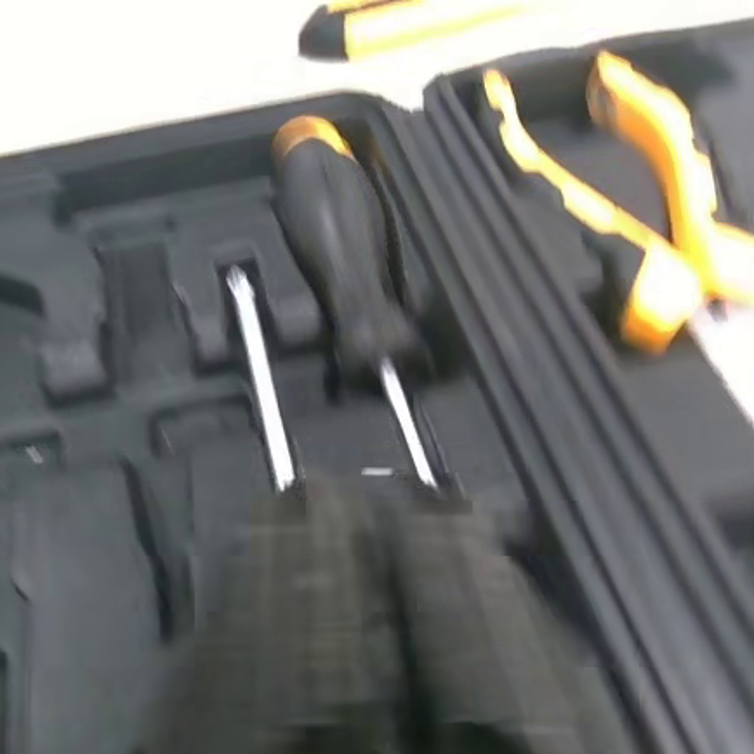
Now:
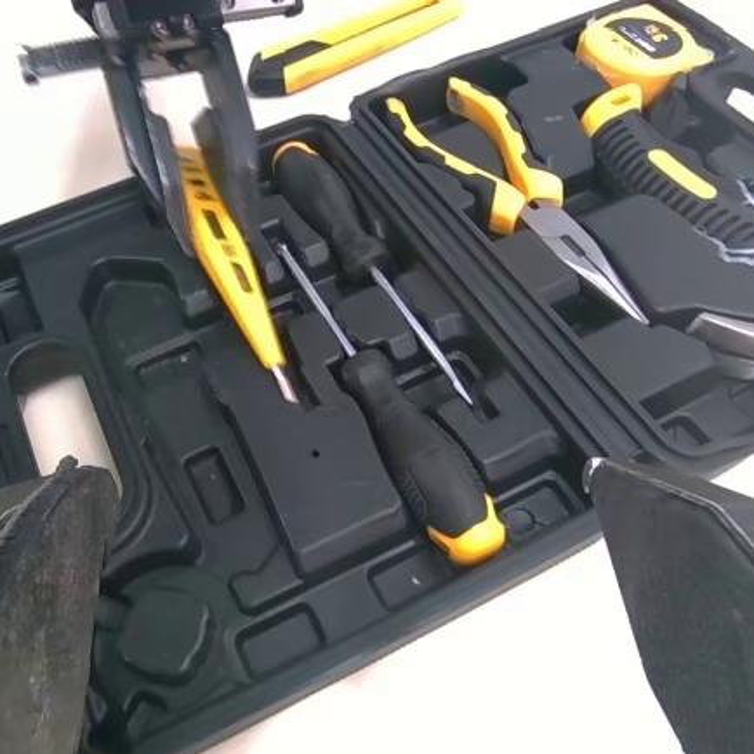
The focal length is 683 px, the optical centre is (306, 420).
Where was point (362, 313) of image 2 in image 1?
[339, 454]
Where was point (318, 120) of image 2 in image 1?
[367, 101]
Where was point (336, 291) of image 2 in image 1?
[320, 393]
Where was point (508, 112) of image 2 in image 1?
[692, 125]
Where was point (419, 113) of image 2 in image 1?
[537, 112]
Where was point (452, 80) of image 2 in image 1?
[602, 60]
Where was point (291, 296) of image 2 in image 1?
[241, 385]
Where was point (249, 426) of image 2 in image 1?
[49, 651]
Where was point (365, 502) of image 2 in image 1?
out of view
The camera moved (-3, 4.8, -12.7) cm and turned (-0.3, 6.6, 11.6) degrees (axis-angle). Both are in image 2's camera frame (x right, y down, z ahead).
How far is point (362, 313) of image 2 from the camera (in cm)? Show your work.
Match in image 1: (339, 454)
Lens distortion: small
With the camera's turn undone = (339, 454) rotated by (0.3, -6.6, -11.6) degrees = (267, 451)
Shift in y = 451 - 313 = 138 px
Pixels from centre = 451 - 420 = 31 px
Depth = (focal length × move down - pixels from centre × move ahead) / shift = (683 × 4.8 - 31 × (-12.7)) / 138 = (3278.4 - (-393.7)) / 138 = 3672.1 / 138 = 26.6 cm
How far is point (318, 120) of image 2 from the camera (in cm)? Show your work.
Match in image 1: (367, 101)
Lens distortion: small
With the camera's turn undone = (367, 101) rotated by (0.3, -6.6, -11.6) degrees = (223, 98)
Shift in x = 223 - 318 = -95 px
Pixels from centre = 223 - 306 = -83 px
Depth = (focal length × move right - pixels from centre × move ahead) / shift = (683 × (-3) - (-83) × (-12.7)) / (-95) = (-2049 - 1054.1) / (-95) = -3103.1 / (-95) = 32.7 cm
